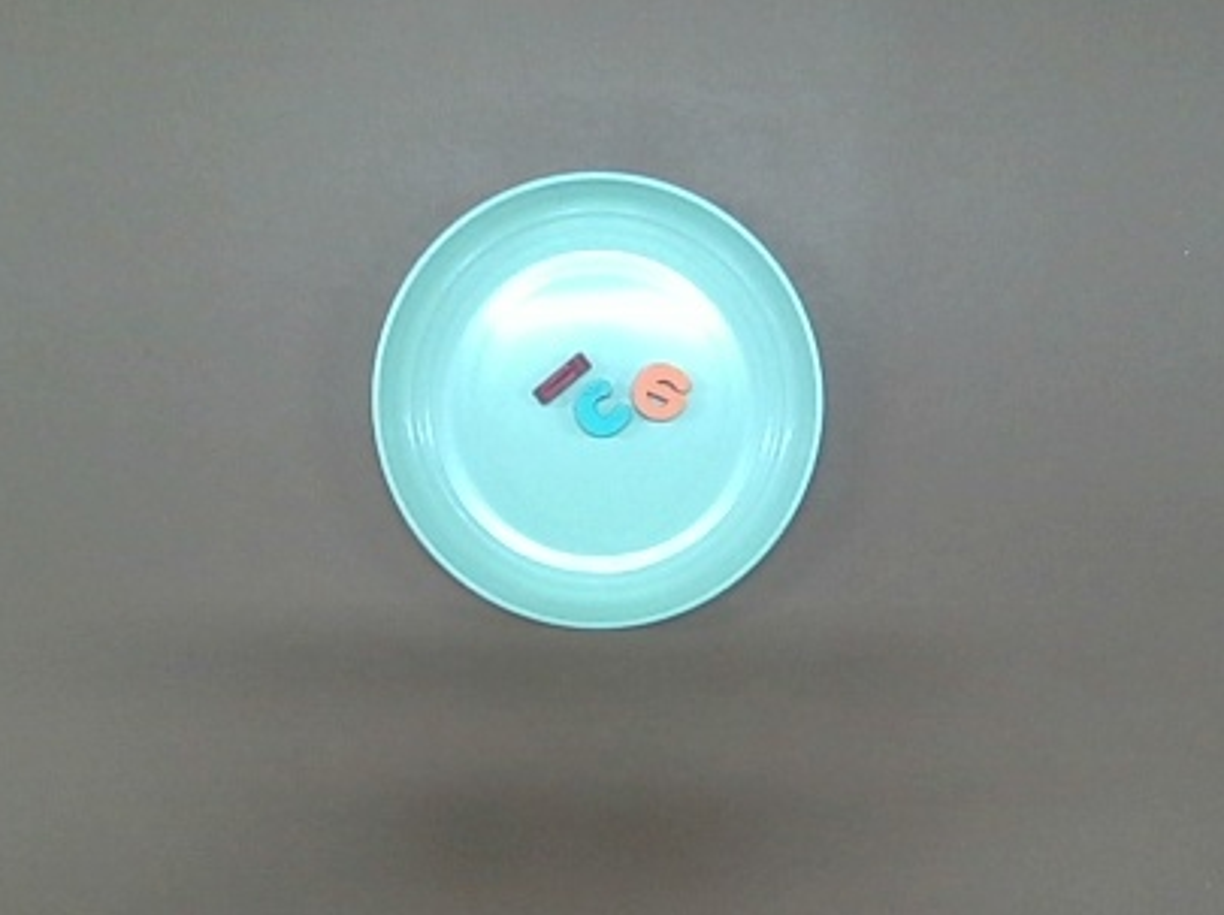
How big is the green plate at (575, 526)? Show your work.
Actual size ≈ 19.6 cm
Opposite edges: (596, 173), (596, 626)
Apparent size = 626 − 173 = 453 px
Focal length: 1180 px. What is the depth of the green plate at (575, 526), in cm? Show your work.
Distance = focal length × actual size / apparent size = 1180 × 19.6 / 453 = 51.1 cm
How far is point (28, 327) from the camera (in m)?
0.53
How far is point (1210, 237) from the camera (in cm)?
52.3
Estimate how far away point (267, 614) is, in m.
0.55
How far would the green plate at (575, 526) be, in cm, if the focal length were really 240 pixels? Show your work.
Distance = focal length × actual size / apparent size = 240 × 19.6 / 453 = 10.4 cm
